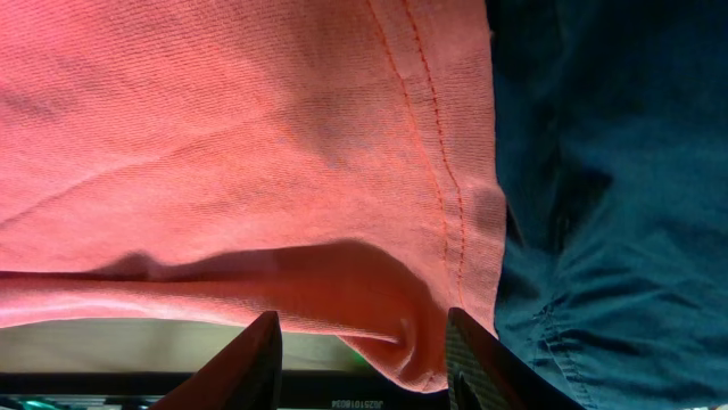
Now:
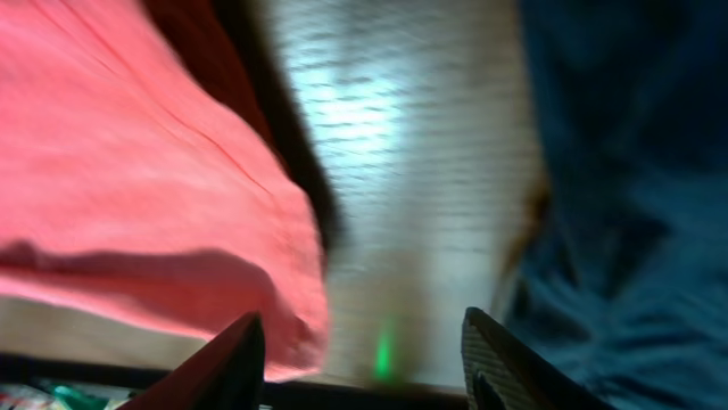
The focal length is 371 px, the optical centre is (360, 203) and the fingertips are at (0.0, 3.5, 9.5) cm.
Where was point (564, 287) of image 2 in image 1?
[513, 248]
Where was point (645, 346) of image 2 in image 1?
[596, 299]
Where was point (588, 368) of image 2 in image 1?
[544, 325]
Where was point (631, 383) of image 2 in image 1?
[587, 336]
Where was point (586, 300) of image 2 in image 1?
[532, 257]
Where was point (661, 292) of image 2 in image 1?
[607, 244]
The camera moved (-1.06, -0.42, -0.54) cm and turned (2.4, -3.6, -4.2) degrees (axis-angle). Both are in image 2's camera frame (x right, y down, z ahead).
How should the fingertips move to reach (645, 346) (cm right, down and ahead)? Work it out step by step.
In image 1: (596, 299)
Lens distortion: small
Without the rotation = (596, 299) rotated by (-2.4, 3.6, 4.2) degrees = (625, 339)
Parallax in x = 625 - 645 = -20 px
Pixels from centre = 625 - 360 = 265 px
Depth = (focal length * move right - pixels from centre * move ahead) / parallax = (371 * (-1.06) - 265 * (-0.54)) / (-20) = (-393.26 - (-143.1)) / (-20) = -250.16 / (-20) = 12.5 cm
Right of the camera = (x - centre x) * depth / focal length = (645 - 360) * 12.5 / 371 = 9.6 cm
Down from the camera = (y - centre y) * depth / focal length = (346 - 203) * 12.5 / 371 = 4.8 cm
From the fingertips = (right, down, depth) - fingertips = (9.6, 4.8, 12.5) - (0.0, 3.5, 9.5) = (9.6, 1.3, 3.0) cm
Between the fingers? no
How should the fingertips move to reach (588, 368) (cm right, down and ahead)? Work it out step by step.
In image 1: (544, 325)
Lens distortion: small, but the shift is too small to rely on once the turn is undone
Depth by eye: about 13.4 cm
Right of the camera: about 8.4 cm
Down from the camera: about 6.0 cm
From the fingertips = (right, down, depth) - fingertips = (8.4, 6.0, 13.4) - (0.0, 3.5, 9.5) = (8.4, 2.5, 3.9) cm
Between the fingers? no
